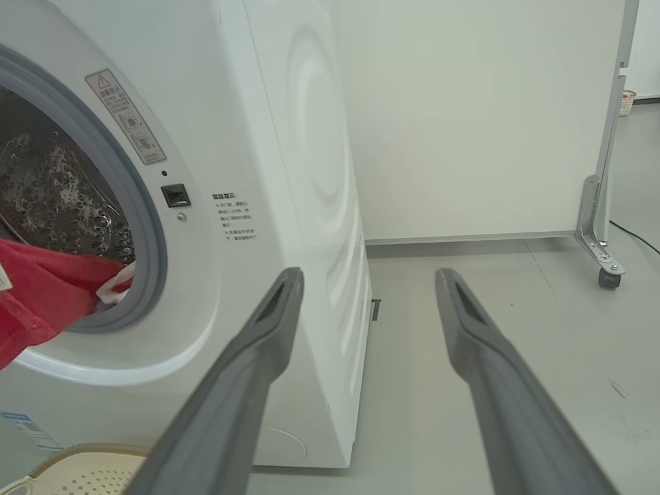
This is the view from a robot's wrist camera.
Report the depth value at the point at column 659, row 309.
~25.5 in
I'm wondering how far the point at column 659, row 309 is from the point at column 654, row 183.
~30.8 in
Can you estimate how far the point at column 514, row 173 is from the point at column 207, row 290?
~29.7 in
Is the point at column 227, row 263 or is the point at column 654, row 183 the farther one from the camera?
The point at column 654, row 183
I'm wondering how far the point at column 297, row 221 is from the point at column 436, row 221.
~25.6 in
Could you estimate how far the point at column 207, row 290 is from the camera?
~13.8 in
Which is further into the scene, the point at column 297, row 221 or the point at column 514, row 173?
The point at column 514, row 173
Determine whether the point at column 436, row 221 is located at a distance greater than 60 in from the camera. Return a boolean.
False
